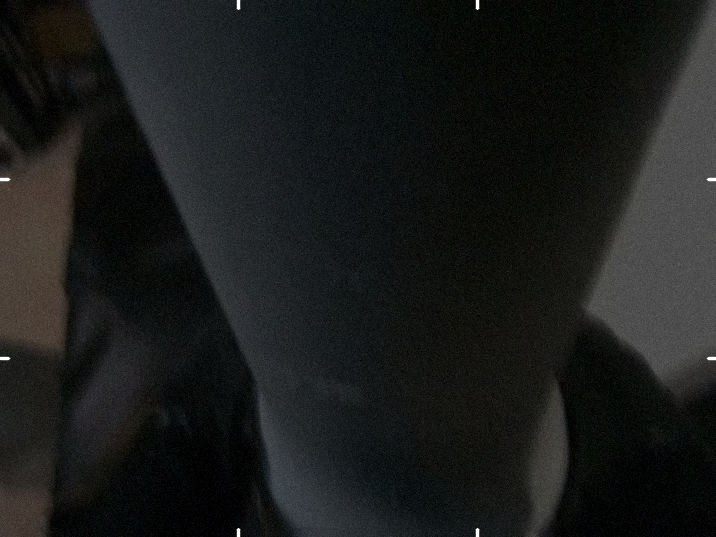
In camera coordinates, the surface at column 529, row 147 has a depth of 38 mm.
